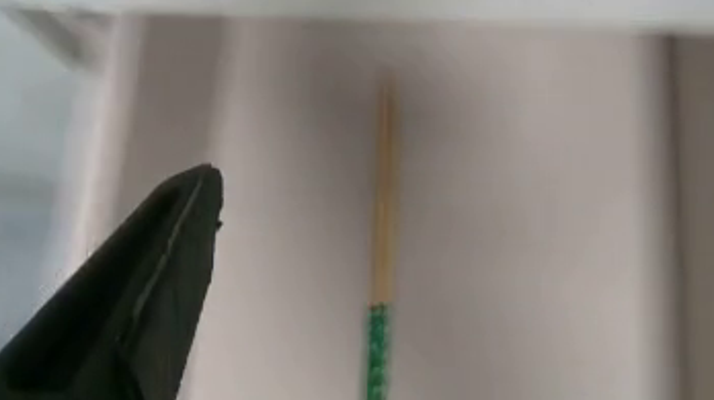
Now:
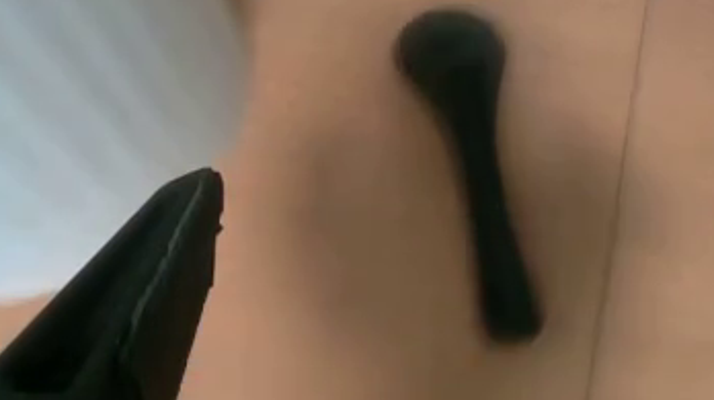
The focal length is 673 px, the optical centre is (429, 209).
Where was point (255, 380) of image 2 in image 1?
out of view
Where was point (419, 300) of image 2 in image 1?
out of view
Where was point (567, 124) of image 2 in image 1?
out of view
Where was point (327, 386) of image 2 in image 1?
out of view
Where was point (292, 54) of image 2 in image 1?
out of view
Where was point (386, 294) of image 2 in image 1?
out of view
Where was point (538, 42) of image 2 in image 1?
out of view
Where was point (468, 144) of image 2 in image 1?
out of view
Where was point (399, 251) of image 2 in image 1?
out of view
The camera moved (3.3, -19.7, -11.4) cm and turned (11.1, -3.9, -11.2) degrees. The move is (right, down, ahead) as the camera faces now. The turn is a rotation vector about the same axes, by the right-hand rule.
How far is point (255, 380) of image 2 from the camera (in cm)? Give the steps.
Same point in image 1: out of view, so can't triangulate
Depth ≈ 23.1 cm
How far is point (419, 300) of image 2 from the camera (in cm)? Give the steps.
Same point in image 1: out of view, so can't triangulate
Depth ≈ 24.6 cm
